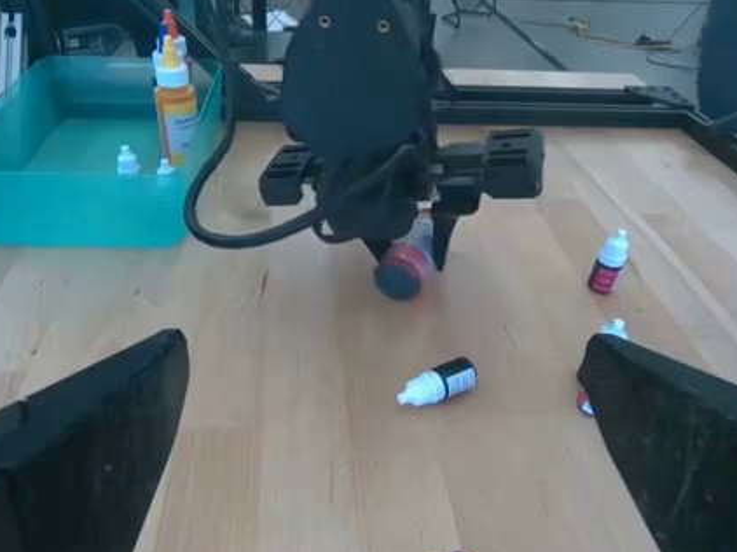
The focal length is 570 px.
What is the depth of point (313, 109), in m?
0.251
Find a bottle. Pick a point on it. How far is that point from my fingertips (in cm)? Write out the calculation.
Where the fingertips would meet: at (390, 364), depth ≈ 10.9 cm
Bottle: at (615, 248), depth ≈ 39.9 cm
Forward = object depth − fingertip depth = 39.9 − 10.9 = 29.0 cm
Right of the fingertips ≈ 18.9 cm
Down from the fingertips ≈ -3.2 cm
Distance = √(forward² + right² + down²) = √(29.0² + 18.9² + (-3.2)²) = 34.8 cm
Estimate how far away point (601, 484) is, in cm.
29.1
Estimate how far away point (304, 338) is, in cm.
36.7
